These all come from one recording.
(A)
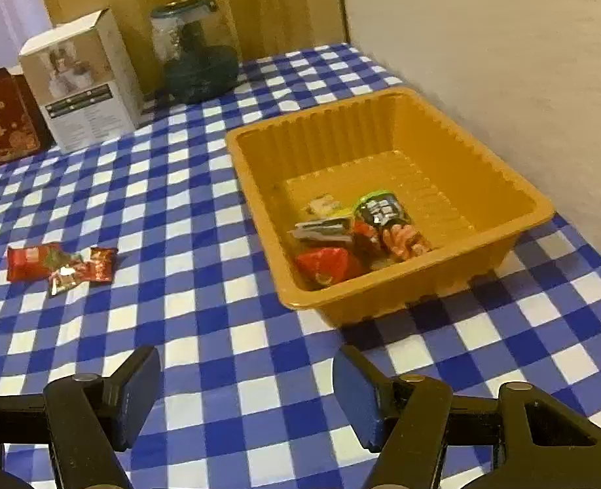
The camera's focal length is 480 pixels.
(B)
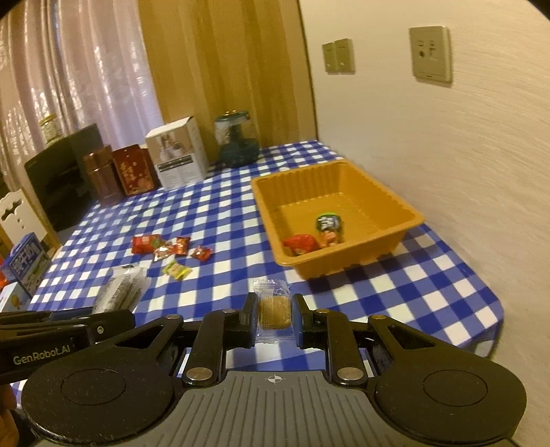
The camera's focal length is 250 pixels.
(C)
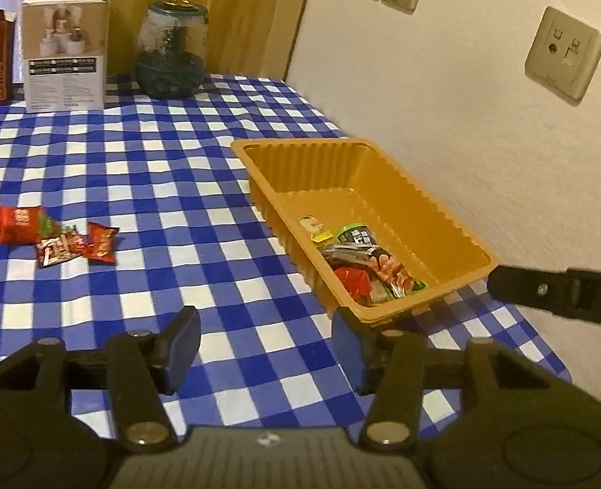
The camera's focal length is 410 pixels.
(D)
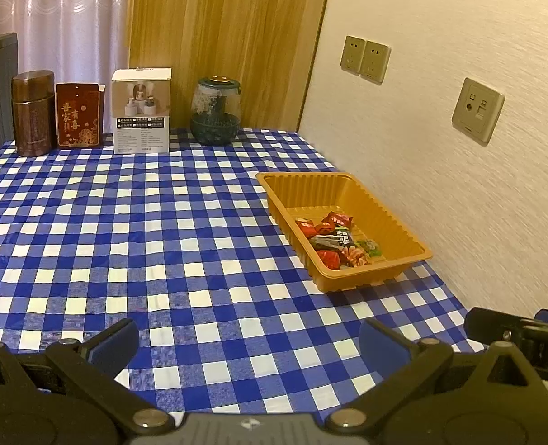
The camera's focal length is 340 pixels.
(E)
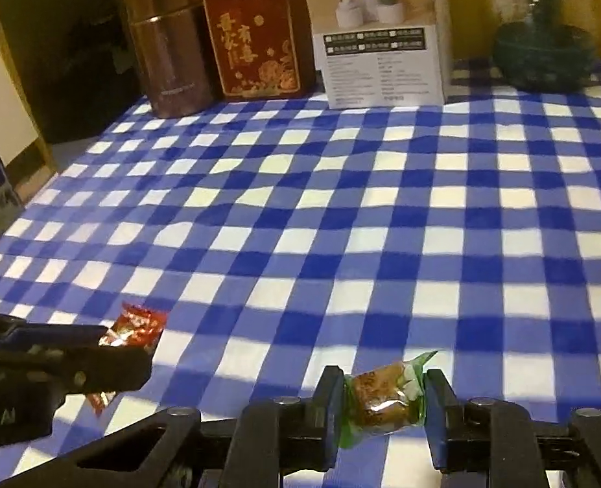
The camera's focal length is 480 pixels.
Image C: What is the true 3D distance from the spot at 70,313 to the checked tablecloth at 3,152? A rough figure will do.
roughly 0.30 metres

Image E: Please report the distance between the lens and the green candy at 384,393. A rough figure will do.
roughly 0.13 metres

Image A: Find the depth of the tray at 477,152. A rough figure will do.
roughly 0.41 metres

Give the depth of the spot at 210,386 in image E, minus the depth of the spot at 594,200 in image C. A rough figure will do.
-0.09 metres

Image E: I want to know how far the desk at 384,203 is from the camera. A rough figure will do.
roughly 0.38 metres

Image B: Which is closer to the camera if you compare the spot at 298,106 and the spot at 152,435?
the spot at 152,435

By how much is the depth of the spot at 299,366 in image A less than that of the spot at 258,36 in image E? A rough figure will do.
0.20 metres

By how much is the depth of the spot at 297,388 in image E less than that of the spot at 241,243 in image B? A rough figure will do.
0.20 metres

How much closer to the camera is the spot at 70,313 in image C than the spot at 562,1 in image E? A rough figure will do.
0.10 metres

